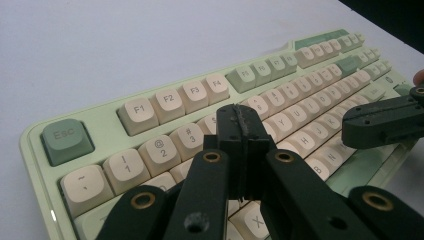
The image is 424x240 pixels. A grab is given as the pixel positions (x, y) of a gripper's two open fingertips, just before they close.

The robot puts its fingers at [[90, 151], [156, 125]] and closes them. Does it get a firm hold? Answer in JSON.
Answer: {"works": false, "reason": "finger_hits_object"}

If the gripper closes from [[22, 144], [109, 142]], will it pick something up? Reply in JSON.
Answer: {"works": true}

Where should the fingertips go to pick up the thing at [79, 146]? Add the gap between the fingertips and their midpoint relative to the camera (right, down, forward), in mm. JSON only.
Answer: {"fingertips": [[19, 156], [109, 130]], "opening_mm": 39, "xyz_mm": [-71, 11, 107]}

